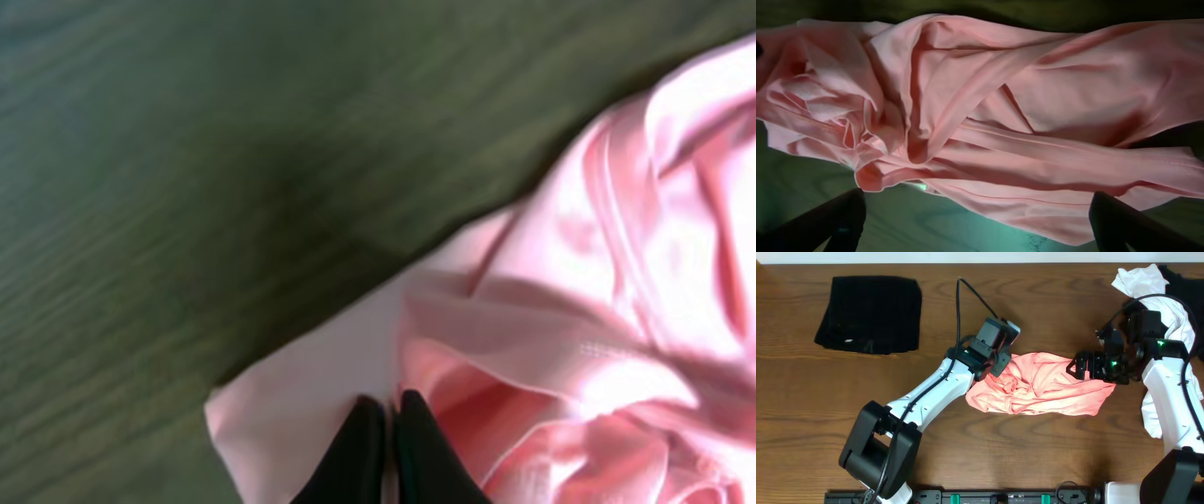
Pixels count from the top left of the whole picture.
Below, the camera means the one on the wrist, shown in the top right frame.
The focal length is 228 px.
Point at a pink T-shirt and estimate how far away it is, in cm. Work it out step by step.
Position in the image: (987, 111)
Opposite edges: (978, 213), (981, 20)
Apparent size = √((981 - 978)² + (213 - 20)²) = 193 px
Real size ≈ 18.3 cm
Distance = focal length × real size / apparent size = 228 × 18.3 / 193 = 21.6 cm
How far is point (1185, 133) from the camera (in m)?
0.167
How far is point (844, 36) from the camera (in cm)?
23.6
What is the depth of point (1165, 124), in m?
0.157
